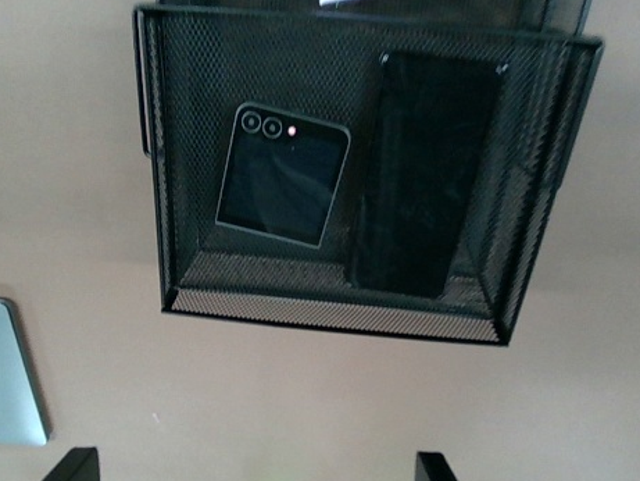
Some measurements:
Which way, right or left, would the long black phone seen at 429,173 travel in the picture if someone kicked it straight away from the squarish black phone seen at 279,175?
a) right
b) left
a
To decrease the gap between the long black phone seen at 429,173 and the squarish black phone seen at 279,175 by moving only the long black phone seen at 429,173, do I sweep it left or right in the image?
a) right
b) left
b
